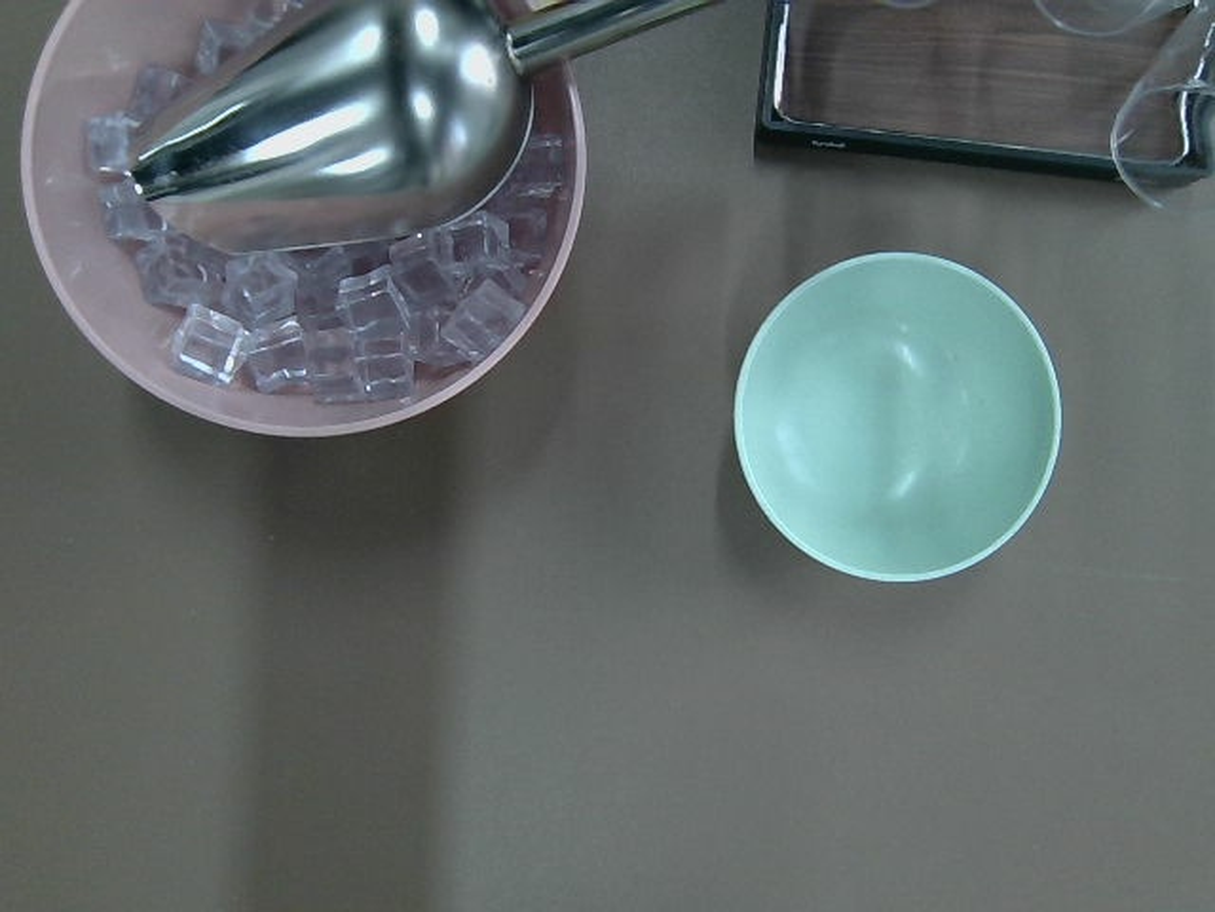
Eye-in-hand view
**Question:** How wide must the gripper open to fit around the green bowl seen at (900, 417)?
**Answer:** 13.4 cm

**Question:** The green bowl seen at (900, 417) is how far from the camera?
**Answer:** 40.9 cm

